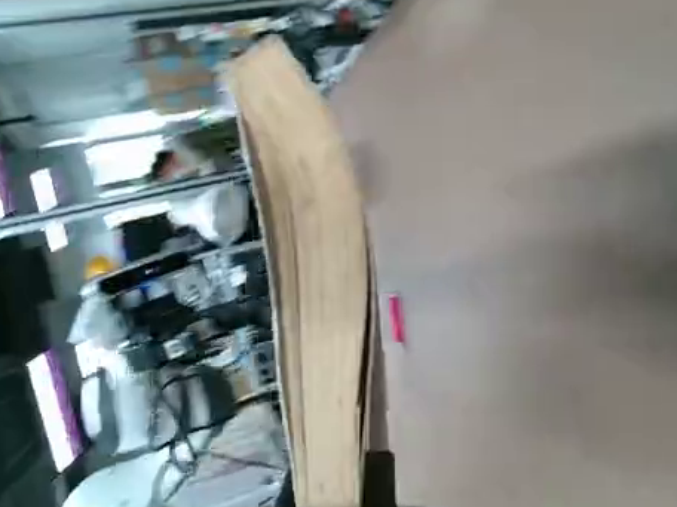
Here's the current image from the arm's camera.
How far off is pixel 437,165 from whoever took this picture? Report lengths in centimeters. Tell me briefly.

I'd say 77.2cm.

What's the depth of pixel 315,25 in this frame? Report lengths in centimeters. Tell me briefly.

It's roughly 105.4cm from the lens.

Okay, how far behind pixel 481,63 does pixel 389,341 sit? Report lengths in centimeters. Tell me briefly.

Around 52.4cm, I think.

